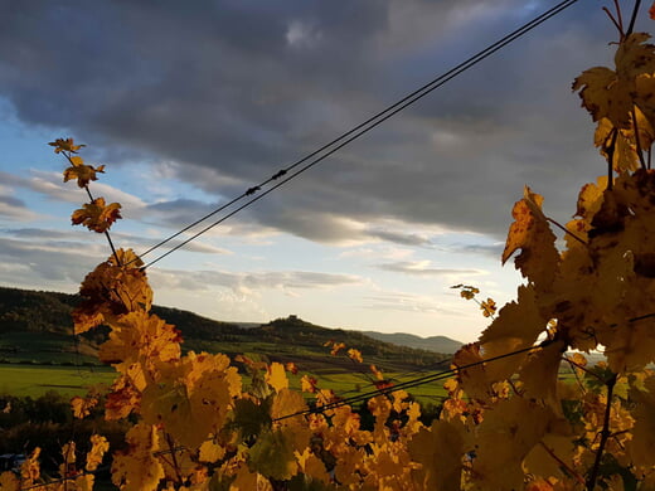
**distance camera the yellow vine leaf @ x=532, y=241
Roughly is fine.**
80 cm.

